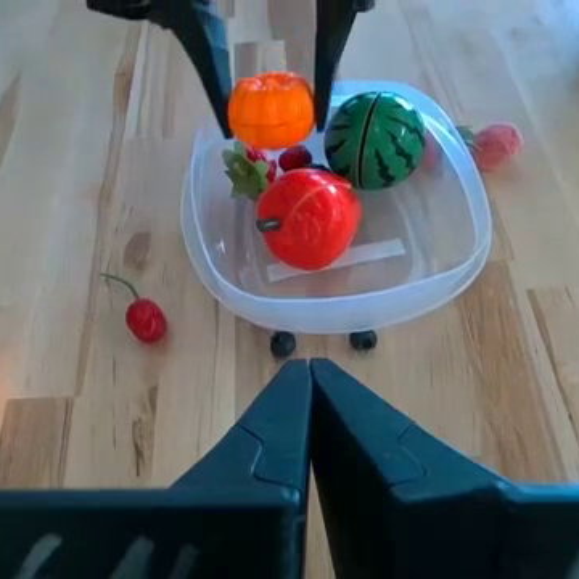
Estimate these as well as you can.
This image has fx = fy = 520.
### If this photo were flipped left to right, would the red cherry seen at (145,319) appear to the left or right of the green striped melon?
right

### I want to add a text label beside the tupperware on its side away from the gripper. Should it go to the left or right of the tupperware?
right

### To slide the tupperware away from the red cherry seen at (145,319), which way should I push it, right or left, from the camera's view?
right

